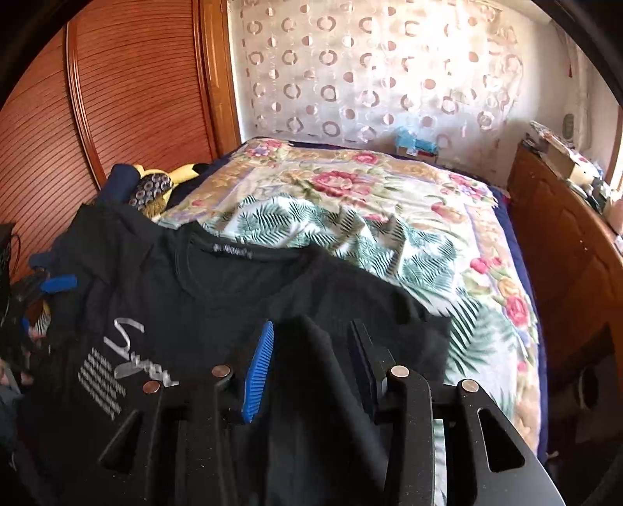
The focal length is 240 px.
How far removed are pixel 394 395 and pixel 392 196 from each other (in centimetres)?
87.8

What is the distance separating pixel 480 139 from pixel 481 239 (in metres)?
1.18

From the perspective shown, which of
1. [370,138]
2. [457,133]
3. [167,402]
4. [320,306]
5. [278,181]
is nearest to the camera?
[167,402]

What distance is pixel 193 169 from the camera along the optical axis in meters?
0.75

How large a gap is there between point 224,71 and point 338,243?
192.8 centimetres

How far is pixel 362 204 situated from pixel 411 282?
362 millimetres

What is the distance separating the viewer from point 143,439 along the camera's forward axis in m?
0.04

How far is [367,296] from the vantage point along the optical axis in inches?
7.60

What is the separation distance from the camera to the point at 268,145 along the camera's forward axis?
1.18 metres

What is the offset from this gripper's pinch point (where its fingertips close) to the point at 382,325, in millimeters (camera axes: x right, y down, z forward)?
(52, 7, 45)

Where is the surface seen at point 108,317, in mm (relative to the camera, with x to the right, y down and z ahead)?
(-210, 52, 181)

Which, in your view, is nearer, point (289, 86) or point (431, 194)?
point (431, 194)

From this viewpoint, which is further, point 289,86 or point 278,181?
point 289,86

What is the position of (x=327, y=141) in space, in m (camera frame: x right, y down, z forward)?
(0.118, -0.998, 1.761)

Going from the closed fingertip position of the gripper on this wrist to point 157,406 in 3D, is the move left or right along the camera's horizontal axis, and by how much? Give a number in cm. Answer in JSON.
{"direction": "left", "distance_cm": 4.7}

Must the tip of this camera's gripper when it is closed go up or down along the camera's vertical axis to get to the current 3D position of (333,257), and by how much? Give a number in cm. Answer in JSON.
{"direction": "up", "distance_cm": 4.5}

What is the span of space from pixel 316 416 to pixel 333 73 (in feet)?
6.32

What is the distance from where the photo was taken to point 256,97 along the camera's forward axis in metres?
1.65

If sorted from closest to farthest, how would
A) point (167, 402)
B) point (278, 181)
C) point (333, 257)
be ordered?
point (167, 402) → point (333, 257) → point (278, 181)

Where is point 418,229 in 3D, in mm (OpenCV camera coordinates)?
(320, -112, 684)

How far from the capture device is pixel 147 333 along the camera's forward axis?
0.17 m

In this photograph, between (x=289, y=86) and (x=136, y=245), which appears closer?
(x=136, y=245)

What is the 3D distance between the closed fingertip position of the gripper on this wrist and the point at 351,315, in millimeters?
60

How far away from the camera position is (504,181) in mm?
1348

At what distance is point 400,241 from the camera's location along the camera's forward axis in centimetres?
59.7

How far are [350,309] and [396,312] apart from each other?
0.120 feet

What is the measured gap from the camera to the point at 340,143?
1.74 m
